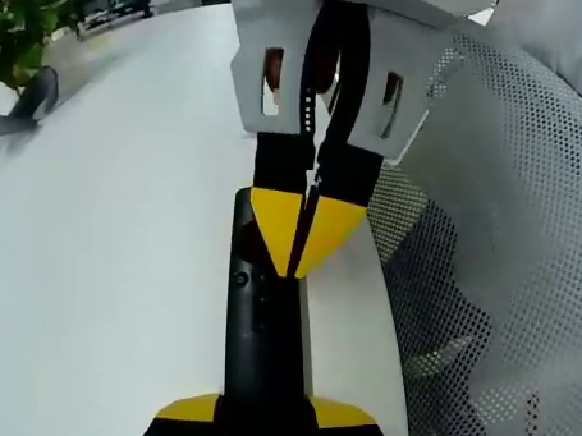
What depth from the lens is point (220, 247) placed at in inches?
6.45

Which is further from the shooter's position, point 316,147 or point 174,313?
point 316,147

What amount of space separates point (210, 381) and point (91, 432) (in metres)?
0.09

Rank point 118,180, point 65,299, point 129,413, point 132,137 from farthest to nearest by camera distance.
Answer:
1. point 132,137
2. point 118,180
3. point 65,299
4. point 129,413

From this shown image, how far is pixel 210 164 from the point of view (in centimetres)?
21.1

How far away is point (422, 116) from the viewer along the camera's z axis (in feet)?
0.32

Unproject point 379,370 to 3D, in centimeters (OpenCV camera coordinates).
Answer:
(5.0, 8.0, 12.4)

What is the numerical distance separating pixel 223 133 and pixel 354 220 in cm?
17.1

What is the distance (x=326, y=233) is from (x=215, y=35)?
0.60m

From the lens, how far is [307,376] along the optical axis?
0.12m

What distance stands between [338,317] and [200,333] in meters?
0.08

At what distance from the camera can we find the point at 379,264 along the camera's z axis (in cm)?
16.5

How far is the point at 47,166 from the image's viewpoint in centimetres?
21.7

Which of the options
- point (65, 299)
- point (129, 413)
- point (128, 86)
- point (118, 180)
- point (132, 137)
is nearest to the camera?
point (129, 413)

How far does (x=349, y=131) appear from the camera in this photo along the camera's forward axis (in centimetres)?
10.2

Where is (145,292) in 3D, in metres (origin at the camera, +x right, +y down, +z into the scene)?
(-0.088, 0.042, 0.141)

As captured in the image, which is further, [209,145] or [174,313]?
[209,145]

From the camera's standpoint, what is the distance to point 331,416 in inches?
3.04

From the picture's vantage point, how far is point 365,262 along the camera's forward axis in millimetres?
165

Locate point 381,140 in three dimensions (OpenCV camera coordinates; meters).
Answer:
(0.037, -0.032, 0.102)

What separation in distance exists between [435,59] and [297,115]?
0.204 ft

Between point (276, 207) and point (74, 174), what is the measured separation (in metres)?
0.23

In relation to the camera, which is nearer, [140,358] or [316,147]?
[140,358]
